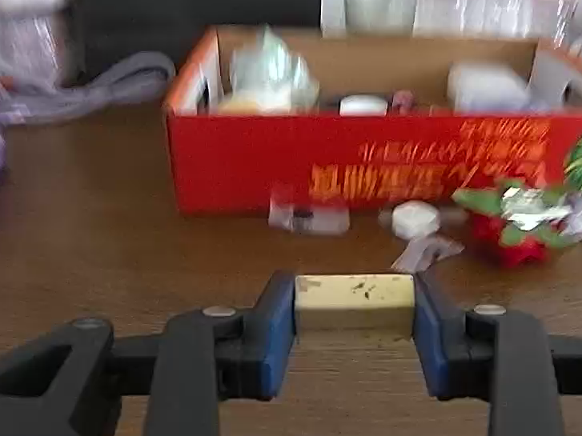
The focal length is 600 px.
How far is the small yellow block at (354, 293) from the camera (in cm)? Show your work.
True span ≈ 1.2 cm
Edge pixels: (354, 274), (354, 329)
Span in pixels = 329 - 274 = 55 px
Depth = focal length · true span / span in pixels = 600 · 1.2 / 55 = 13.1 cm
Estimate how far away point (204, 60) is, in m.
0.480
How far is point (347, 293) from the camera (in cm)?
12.8
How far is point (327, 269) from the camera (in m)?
0.327
